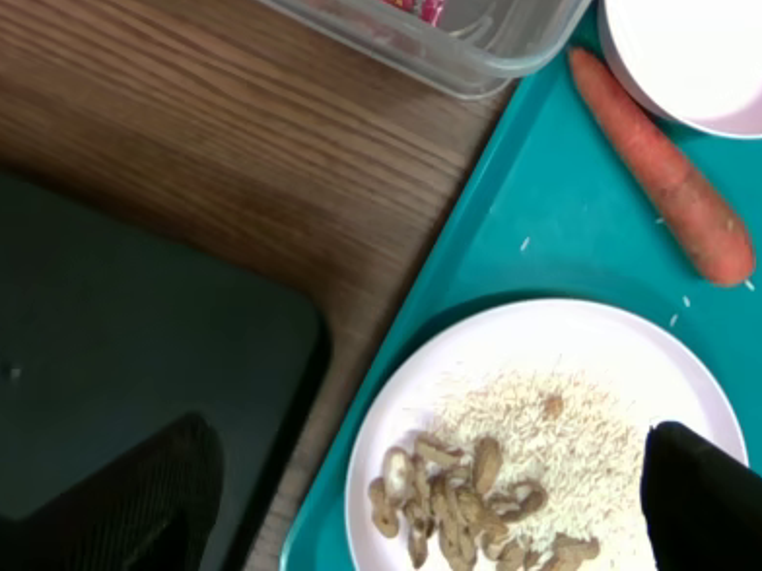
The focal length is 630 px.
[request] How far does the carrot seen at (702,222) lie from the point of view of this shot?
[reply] Roughly 11.0 inches
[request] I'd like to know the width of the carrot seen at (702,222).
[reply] Roughly 0.9 inches
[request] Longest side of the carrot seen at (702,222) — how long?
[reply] Roughly 4.9 inches
